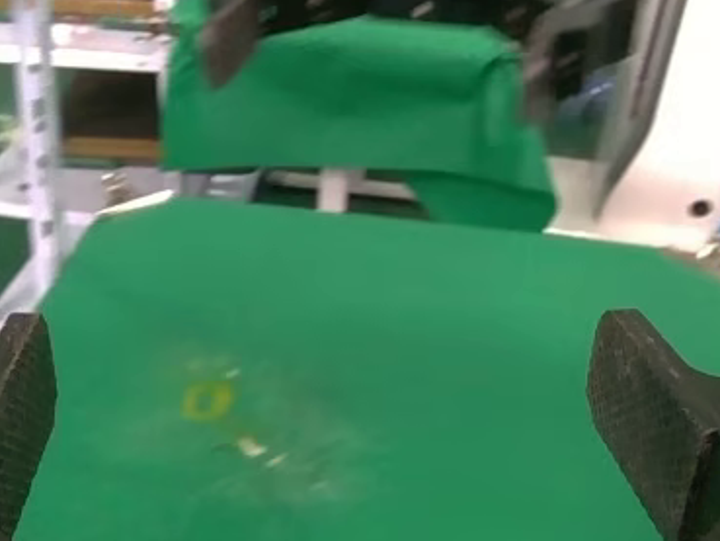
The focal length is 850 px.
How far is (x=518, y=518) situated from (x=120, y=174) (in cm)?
154.3

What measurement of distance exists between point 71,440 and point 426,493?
23.3 centimetres

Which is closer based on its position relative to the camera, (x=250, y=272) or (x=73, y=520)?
(x=73, y=520)

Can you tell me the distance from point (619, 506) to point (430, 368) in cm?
16.4

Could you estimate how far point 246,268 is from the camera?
736 millimetres

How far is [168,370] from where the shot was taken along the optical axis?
2.009 ft

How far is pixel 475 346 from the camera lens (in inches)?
26.69

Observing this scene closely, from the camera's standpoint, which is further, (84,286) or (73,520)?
(84,286)

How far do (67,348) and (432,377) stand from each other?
0.274m

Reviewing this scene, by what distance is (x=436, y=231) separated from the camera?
81.7 cm

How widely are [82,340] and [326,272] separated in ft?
0.725

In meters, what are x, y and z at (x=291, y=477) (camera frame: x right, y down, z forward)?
(-0.045, 0.132, 0.541)

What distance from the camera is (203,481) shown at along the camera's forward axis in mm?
528

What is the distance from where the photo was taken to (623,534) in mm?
536

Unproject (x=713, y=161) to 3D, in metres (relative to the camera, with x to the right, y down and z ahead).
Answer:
(0.705, -0.220, 1.806)

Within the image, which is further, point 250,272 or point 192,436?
point 250,272

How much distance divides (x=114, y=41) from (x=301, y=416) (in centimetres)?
115.4

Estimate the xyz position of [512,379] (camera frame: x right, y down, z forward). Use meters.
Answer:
(0.111, 0.082, 0.649)

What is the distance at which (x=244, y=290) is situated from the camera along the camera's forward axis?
709 millimetres

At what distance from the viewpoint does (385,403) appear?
611 mm

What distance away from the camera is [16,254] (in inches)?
79.85
